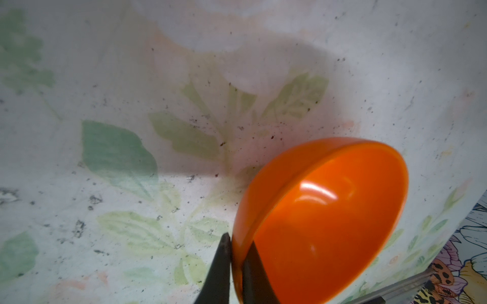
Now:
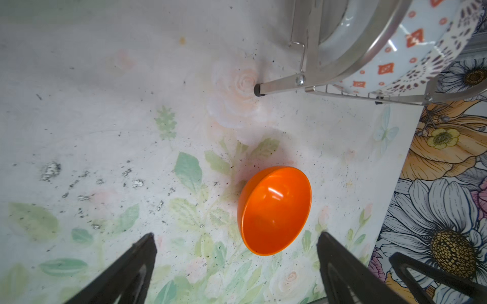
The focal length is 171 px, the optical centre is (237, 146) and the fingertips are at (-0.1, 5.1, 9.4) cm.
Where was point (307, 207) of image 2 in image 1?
[394, 214]
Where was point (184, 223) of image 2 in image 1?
[142, 248]
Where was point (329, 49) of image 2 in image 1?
out of view
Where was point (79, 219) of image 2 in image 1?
out of view
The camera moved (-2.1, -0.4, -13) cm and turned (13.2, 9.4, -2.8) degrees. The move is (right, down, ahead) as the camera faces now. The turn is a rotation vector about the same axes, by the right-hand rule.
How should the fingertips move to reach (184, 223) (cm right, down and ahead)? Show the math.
Match in image 1: (142, 248)
Lens distortion: small
Without the rotation = (142, 248) rotated by (-13.2, -9.4, 2.8) degrees = (67, 324)
Parallax in x = 67 − 184 = -117 px
Pixels from centre = 67 − 237 = -170 px
Depth = (focal length × move right − pixels from centre × move ahead) / parallax = (171 × (-2.1) − (-170) × (-13)) / (-117) = (-359.1 − 2210) / (-117) = -2569.1 / (-117) = 22.0 cm
Right of the camera ≈ -6.9 cm
Down from the camera ≈ 9.3 cm
Offset = (right, down, depth) − fingertips = (-6.9, 9.3, 22.0) − (-0.1, 5.1, 9.4) = (-6.8, 4.2, 12.6) cm
Would closing now pinch that exact spot? no
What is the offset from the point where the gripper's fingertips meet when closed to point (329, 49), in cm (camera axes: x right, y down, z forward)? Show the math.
Match in image 1: out of view, so can't triangulate
Depth by eye ≈ 14.4 cm
Right of the camera ≈ 7.8 cm
Down from the camera ≈ -7.6 cm
Offset = (right, down, depth) − fingertips = (7.8, -7.6, 14.4) − (-0.1, 5.1, 9.4) = (7.9, -12.7, 5.0) cm
Would closing now pinch that exact spot? no
